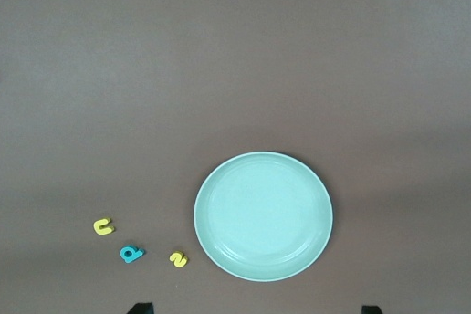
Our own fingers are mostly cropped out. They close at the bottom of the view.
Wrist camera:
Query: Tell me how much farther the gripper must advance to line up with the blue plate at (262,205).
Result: approximately 14.2 inches
